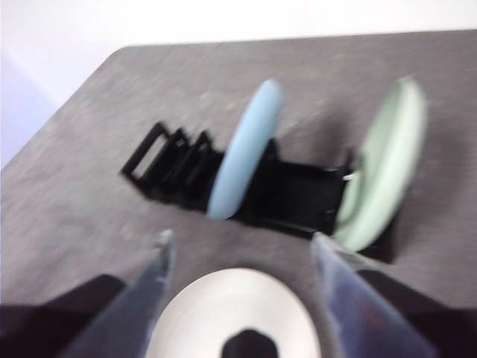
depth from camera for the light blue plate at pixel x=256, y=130 34.6cm
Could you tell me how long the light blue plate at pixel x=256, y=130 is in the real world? 17.7cm
